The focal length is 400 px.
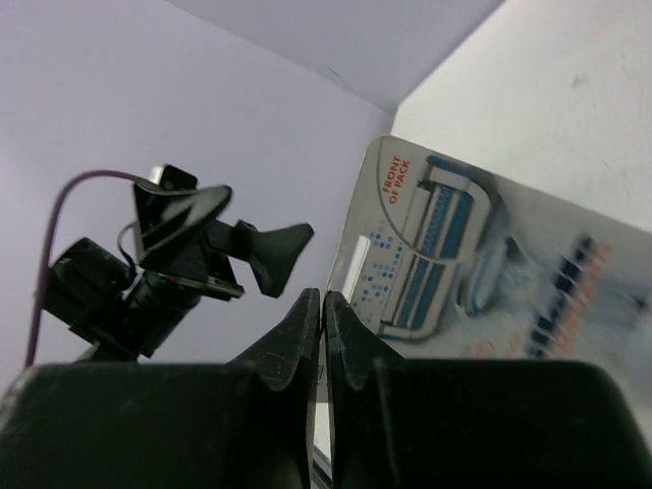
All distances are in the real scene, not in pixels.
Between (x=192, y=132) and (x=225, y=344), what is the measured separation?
0.41 metres

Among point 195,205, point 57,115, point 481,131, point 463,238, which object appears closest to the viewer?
point 463,238

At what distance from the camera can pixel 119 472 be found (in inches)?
1.12

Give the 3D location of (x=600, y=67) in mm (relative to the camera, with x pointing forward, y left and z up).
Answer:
(355, -248, 157)

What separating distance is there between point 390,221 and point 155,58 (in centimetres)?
80.6

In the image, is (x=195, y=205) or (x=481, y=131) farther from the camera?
(x=481, y=131)

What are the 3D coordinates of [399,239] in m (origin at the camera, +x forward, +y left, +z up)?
(0.161, -0.030, 0.001)

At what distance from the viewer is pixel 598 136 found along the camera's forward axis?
32.8 cm

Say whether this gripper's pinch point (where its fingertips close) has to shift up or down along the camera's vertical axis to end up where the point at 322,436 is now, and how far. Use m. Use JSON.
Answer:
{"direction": "down", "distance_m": 0.275}

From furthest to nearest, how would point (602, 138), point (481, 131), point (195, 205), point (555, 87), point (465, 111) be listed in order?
point (465, 111) > point (481, 131) > point (555, 87) > point (602, 138) > point (195, 205)

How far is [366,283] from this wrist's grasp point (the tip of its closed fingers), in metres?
0.02

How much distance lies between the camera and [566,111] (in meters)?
0.38

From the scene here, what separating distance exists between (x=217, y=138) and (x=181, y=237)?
22.02 inches

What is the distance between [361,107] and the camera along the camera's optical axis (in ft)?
3.02

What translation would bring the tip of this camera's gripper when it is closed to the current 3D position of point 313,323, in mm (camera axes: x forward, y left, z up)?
(-38, 0, -3)

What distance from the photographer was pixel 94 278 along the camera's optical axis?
0.36 metres

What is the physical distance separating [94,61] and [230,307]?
0.53 metres

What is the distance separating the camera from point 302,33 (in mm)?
787

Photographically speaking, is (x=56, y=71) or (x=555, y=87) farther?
(x=56, y=71)

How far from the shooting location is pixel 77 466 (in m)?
0.03

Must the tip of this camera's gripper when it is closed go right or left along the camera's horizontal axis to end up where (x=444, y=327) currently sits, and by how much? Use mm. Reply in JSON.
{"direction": "right", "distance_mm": 56}

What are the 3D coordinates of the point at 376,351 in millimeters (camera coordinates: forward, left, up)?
(87, -11, -24)

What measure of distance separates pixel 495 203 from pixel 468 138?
1.323 ft

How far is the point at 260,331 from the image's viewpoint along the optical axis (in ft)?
2.50

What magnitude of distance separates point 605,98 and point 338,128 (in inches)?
23.91

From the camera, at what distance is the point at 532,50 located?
0.47 meters

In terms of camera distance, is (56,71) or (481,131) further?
(56,71)
